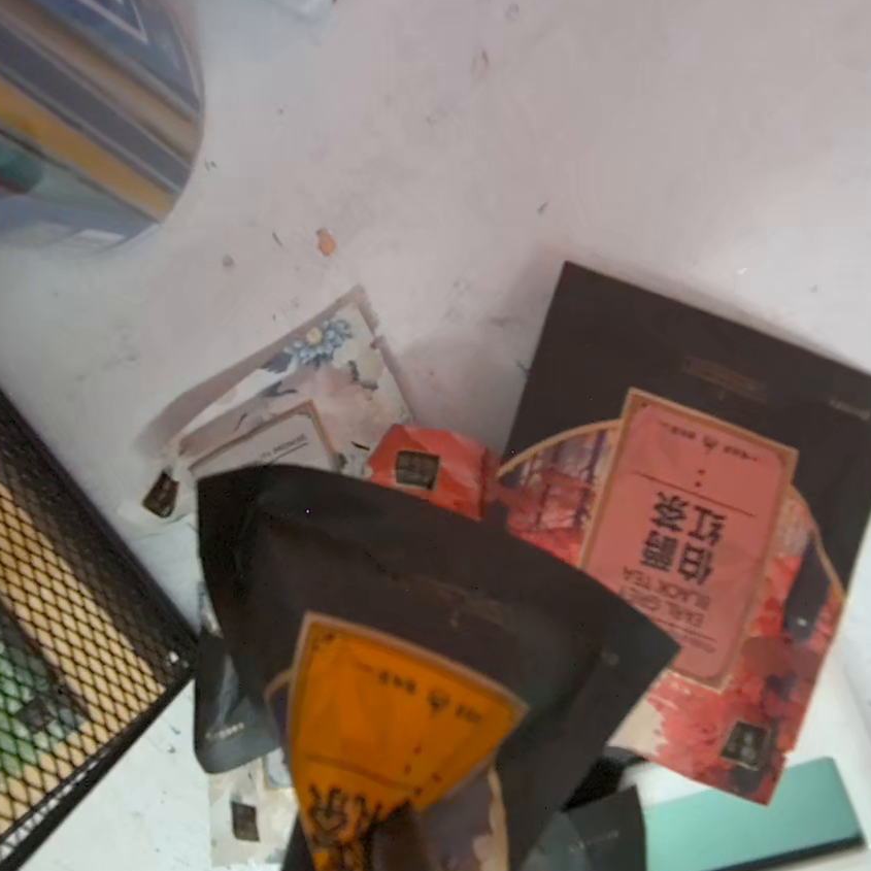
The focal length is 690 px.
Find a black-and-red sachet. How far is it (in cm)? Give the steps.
Pixel: (690, 538)
Opposite edges: (498, 475), (845, 596)
Span in the image = √((845 − 498)² + (596 − 475)²) = 367 px
True span ≈ 7.4 cm
Distance from the camera = focal length × true span / span in the image = 690 × 7.4 / 367 = 13.9 cm
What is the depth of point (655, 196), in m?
0.153
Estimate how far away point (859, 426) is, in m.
0.145
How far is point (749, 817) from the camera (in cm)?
16.0
